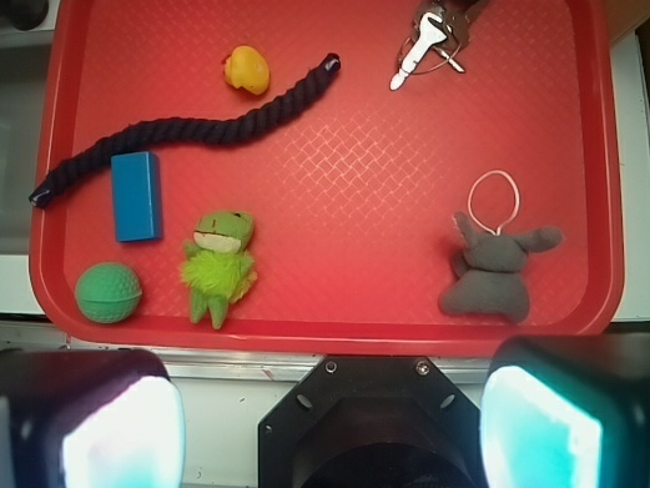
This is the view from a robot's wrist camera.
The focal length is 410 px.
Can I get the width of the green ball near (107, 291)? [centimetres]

4.2 centimetres

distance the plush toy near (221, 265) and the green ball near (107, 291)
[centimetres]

7.7 centimetres

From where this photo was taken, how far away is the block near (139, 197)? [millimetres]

284 millimetres

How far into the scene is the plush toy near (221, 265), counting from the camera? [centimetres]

26.6 centimetres

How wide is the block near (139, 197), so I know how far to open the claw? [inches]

1.3 inches

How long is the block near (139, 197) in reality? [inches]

2.5 inches

